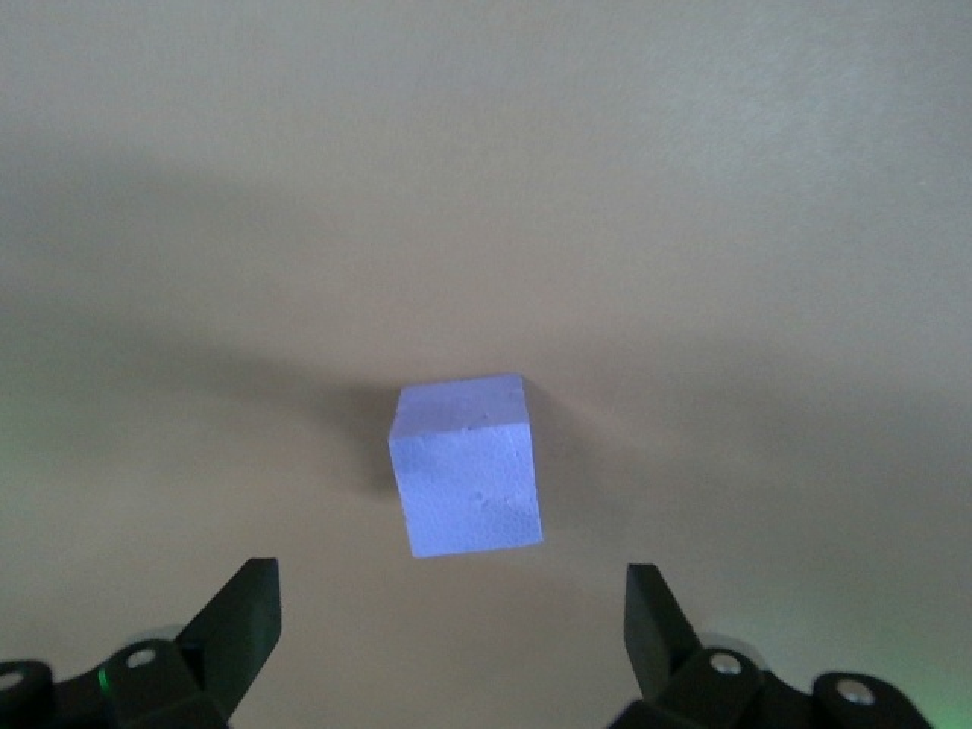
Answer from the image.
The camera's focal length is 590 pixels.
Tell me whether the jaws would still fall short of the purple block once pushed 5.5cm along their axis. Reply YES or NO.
YES
